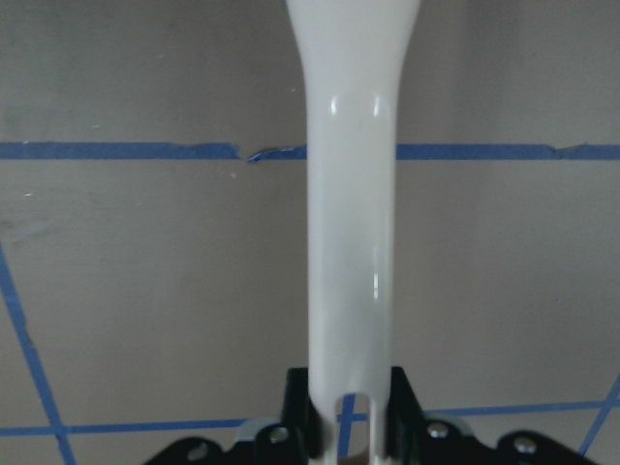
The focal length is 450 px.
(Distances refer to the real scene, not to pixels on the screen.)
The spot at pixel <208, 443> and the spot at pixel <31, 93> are 22 cm apart.
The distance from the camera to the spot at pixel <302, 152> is 26 cm.
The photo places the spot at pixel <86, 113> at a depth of 24 cm.
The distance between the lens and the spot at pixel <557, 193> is 29 cm.
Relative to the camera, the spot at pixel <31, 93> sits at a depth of 23 cm.
